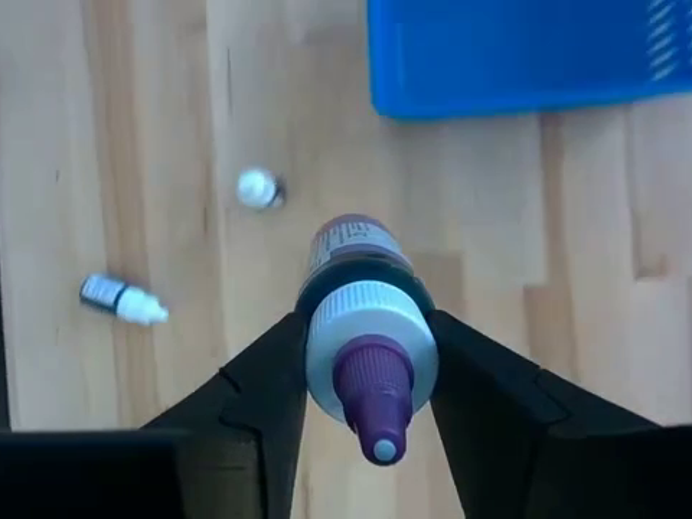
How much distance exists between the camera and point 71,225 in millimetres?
271

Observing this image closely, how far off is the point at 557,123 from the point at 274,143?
0.499ft

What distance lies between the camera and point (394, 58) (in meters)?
0.250

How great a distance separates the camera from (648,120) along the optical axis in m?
0.245

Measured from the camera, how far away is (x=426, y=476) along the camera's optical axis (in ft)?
0.845

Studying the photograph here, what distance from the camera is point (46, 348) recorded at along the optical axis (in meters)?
0.274

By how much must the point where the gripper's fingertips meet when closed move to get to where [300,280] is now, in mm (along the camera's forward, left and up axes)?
(152, 32, 7)

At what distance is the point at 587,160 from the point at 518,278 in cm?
7.2

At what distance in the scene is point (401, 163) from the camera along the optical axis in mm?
256

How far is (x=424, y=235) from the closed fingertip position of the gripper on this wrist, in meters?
0.154

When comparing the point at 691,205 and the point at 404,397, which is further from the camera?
the point at 691,205

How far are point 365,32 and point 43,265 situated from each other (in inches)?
9.13

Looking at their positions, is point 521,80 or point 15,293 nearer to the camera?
point 521,80

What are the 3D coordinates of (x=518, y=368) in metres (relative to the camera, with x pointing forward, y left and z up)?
(0.077, -0.028, -0.018)

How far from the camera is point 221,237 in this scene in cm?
26.4

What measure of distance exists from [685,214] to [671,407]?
0.101 metres

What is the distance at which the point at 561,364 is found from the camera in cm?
25.1

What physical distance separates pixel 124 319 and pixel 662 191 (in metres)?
0.303

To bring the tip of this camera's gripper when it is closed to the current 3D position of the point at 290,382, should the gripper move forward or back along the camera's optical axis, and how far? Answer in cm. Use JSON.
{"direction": "back", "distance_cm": 3.2}

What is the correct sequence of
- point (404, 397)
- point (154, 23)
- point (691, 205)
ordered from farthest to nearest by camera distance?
point (154, 23) > point (691, 205) > point (404, 397)

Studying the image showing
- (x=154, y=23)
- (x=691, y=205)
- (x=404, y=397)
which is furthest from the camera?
(x=154, y=23)

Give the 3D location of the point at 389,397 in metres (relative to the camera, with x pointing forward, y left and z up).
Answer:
(0.080, -0.007, -0.023)

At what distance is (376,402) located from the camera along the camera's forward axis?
3.10 inches

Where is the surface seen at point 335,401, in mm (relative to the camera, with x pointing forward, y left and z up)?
(93, 2, -28)

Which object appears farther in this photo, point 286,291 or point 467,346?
point 286,291

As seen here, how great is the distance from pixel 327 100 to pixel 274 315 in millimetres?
123

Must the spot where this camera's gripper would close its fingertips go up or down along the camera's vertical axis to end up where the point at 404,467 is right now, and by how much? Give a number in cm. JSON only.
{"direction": "down", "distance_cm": 9.7}
